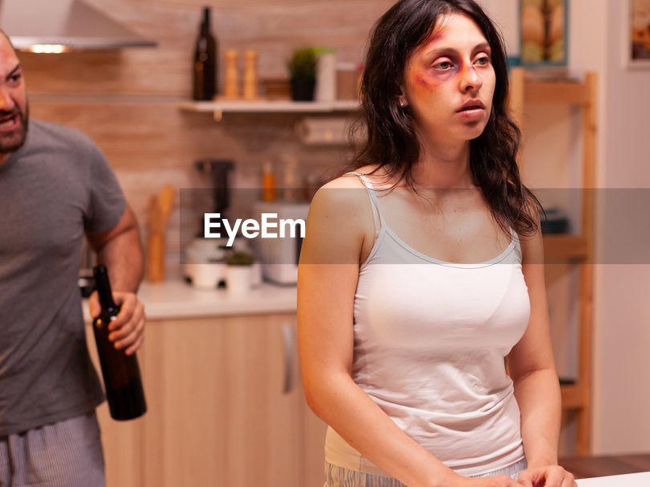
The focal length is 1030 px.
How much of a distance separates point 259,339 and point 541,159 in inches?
48.3

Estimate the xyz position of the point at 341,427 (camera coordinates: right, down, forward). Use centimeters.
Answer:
(2, 24, 135)

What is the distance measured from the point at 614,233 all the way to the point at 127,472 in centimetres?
167

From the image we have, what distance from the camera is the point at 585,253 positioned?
3.33m

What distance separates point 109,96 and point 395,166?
215 centimetres

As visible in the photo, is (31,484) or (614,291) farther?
(614,291)

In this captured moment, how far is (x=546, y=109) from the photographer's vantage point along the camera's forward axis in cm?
352

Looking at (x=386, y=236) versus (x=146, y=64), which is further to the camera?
(x=146, y=64)

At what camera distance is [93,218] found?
2035mm

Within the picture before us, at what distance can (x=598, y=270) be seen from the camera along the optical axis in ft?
10.8

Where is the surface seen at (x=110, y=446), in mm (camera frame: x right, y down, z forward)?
(-605, 573, 2936)

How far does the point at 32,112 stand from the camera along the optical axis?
329cm

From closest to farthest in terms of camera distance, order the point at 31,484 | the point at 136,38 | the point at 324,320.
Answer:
the point at 324,320, the point at 31,484, the point at 136,38

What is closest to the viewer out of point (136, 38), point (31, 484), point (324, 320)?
point (324, 320)

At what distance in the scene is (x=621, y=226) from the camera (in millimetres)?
3300

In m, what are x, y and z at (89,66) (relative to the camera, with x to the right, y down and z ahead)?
(-0.76, -0.58, 3.36)

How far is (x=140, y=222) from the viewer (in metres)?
3.44

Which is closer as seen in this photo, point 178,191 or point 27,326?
point 27,326

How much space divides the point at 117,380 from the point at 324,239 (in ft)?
2.53

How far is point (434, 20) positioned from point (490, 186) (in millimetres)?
252

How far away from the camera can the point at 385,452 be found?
1.32m

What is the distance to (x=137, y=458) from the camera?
297 centimetres

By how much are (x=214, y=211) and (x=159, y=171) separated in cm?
23
